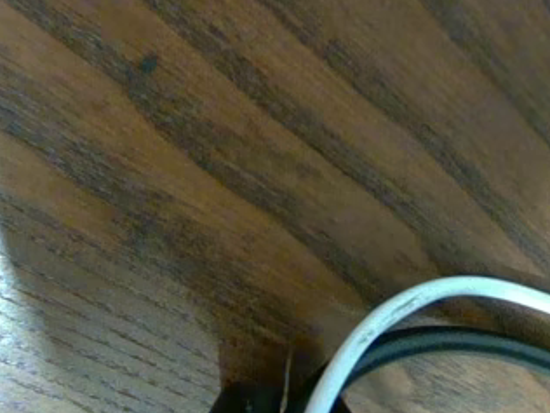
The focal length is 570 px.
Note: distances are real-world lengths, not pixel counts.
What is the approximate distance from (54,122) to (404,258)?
0.176 feet

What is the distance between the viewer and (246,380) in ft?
0.307

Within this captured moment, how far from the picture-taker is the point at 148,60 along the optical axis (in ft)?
0.216

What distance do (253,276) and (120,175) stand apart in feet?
0.081

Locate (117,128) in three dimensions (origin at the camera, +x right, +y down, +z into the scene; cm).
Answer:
(-1.9, -1.0, 6.9)

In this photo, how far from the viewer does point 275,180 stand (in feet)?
0.251

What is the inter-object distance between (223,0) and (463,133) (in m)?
0.037

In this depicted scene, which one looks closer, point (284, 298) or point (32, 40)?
point (32, 40)

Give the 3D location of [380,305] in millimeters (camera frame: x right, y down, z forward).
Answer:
(17, 16, 90)

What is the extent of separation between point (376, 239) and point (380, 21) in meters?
0.032

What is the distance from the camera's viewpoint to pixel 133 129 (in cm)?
7.0

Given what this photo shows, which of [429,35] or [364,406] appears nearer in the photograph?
[429,35]

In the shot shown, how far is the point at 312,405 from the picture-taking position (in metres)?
0.081

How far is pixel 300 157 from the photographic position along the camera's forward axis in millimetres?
76

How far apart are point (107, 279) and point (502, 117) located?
0.060 m

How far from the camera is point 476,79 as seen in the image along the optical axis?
2.95 inches

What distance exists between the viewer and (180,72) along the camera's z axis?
67mm

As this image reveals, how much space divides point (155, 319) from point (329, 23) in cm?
4.9

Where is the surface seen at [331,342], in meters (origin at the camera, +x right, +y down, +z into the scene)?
(0.009, 0.022, 0.093)

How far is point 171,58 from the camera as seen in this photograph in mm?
66
